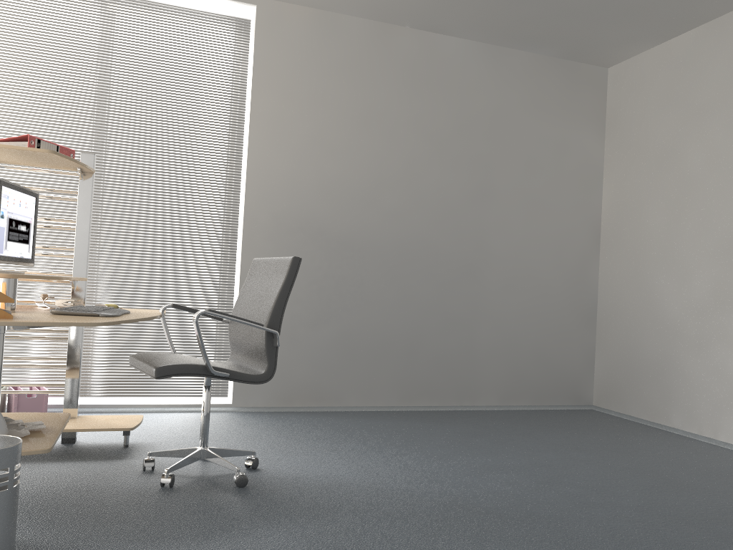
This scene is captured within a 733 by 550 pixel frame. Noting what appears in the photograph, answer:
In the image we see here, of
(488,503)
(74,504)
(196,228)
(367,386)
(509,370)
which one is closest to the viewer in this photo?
(74,504)

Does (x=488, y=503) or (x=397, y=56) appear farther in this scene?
(x=397, y=56)

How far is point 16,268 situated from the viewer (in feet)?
13.6

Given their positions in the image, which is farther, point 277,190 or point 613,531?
point 277,190

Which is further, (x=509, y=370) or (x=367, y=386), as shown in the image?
(x=509, y=370)

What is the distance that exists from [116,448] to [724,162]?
4.29 meters

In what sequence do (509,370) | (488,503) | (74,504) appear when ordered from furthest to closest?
(509,370) > (488,503) > (74,504)

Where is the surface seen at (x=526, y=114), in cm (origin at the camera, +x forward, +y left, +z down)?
(533, -134, -135)

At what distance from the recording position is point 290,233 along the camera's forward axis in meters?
4.66

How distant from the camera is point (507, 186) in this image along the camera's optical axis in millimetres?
5261

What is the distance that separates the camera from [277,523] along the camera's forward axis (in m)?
2.42

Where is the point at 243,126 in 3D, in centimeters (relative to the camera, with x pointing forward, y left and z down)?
(463, 89, -108)

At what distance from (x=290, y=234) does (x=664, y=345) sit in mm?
2937

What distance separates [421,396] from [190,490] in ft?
8.39

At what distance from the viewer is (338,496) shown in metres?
2.77

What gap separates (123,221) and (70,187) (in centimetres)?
40

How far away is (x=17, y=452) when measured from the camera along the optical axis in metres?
1.96

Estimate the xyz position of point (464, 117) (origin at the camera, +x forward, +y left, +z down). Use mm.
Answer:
(5137, -791, -1277)

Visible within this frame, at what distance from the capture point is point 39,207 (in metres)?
4.19

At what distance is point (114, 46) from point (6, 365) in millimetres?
2283

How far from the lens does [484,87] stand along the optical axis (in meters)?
5.20

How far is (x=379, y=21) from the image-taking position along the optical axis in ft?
16.1

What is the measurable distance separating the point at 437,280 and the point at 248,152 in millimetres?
1755
